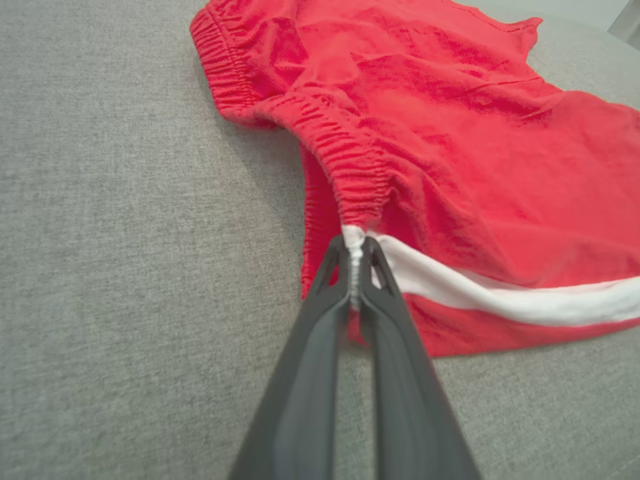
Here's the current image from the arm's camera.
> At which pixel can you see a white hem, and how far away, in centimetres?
x=552, y=301, 13.2 cm
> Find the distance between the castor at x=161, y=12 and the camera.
Not visible.
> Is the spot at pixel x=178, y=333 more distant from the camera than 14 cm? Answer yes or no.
No.
